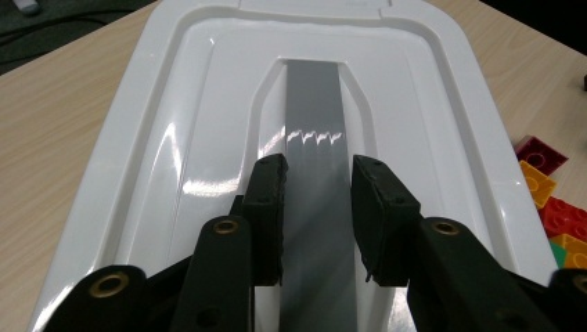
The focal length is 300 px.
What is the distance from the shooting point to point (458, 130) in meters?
0.178

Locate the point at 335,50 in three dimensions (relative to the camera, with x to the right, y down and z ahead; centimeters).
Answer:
(2.9, -7.7, 20.1)

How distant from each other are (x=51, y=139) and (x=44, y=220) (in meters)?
0.080

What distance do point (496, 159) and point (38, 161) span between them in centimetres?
34.6

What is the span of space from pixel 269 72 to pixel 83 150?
192 mm

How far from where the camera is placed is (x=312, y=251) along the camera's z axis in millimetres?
107

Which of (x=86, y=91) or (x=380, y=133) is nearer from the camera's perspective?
(x=380, y=133)

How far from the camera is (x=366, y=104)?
0.185 metres

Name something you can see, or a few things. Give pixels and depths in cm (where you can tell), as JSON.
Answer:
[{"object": "snap-on lid", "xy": [209, 104], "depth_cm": 18.3}, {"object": "flat grey handle", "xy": [314, 116]}]

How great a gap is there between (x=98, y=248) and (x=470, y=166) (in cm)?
18.5

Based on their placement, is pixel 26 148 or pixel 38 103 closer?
pixel 26 148

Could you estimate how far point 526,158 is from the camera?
27.0 centimetres

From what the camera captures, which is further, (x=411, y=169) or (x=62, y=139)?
(x=62, y=139)

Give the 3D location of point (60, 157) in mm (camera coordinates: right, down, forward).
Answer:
(-204, -7, 261)

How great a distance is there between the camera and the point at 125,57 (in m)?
0.320

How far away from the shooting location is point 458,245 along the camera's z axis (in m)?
0.064

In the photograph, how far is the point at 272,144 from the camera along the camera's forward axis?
16.9 centimetres

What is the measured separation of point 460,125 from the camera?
0.178 metres
